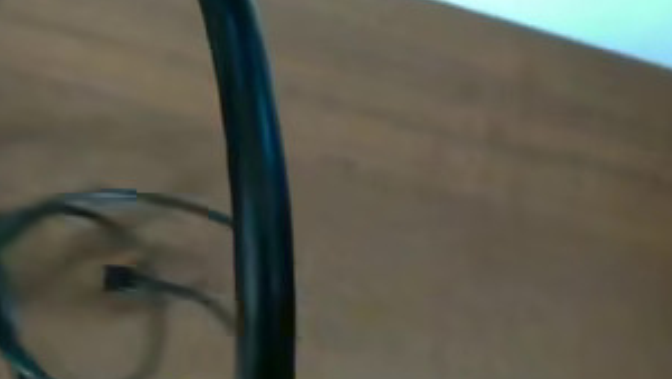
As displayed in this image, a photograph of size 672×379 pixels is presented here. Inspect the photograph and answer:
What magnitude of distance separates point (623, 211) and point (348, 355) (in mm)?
231

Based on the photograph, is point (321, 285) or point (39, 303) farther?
point (321, 285)

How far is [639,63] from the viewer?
589mm

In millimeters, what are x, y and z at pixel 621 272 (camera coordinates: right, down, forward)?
(197, 57, 526)

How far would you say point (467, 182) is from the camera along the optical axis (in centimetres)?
52.3

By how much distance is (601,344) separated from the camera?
50.5 cm

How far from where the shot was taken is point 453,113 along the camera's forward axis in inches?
21.24

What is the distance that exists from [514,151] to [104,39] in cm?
30.5

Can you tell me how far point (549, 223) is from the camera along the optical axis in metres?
0.53

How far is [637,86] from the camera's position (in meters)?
0.58

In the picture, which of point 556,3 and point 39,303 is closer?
point 39,303

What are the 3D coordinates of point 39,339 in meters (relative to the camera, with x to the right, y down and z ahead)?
(-0.180, 0.091, 0.429)

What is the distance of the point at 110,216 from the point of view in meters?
0.46

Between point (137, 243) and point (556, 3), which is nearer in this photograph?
point (137, 243)

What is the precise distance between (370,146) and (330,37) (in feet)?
0.30

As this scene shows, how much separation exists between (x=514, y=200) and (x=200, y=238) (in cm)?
22.2

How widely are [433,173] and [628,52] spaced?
199mm

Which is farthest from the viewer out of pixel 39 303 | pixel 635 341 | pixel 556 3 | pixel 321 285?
pixel 556 3

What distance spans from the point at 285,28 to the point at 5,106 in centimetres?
20.5

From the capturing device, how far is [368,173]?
51.0 cm

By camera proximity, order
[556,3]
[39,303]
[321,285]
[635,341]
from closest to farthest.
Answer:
[39,303] → [321,285] → [635,341] → [556,3]

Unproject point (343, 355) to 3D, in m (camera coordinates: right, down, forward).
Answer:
(0.004, 0.104, 0.466)

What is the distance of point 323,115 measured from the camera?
517 mm
